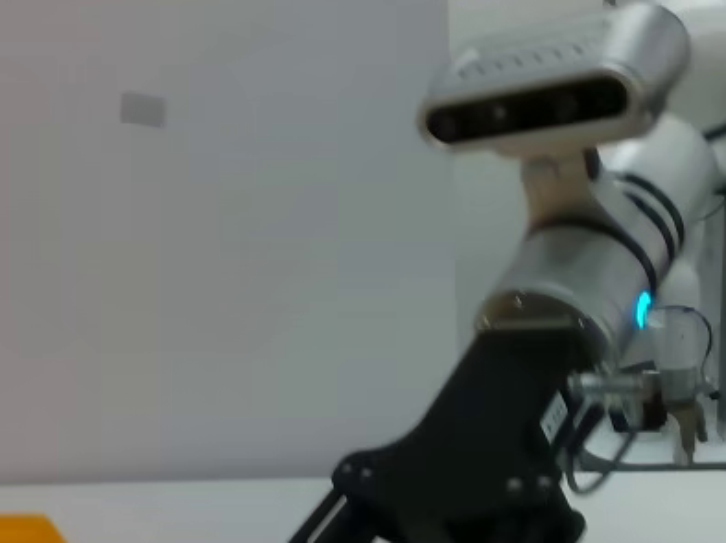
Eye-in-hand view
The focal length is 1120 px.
<question>From the camera's point of view, is the spot at pixel (489, 184) more than 100cm away? Reply YES or NO.</question>
<answer>YES</answer>
<question>whats closer to the camera the spot at pixel (245, 24) or the spot at pixel (715, 258)</question>
<answer>the spot at pixel (245, 24)</answer>
<question>Camera distance of the spot at pixel (391, 407), in cm?</question>
<answer>79.0cm</answer>
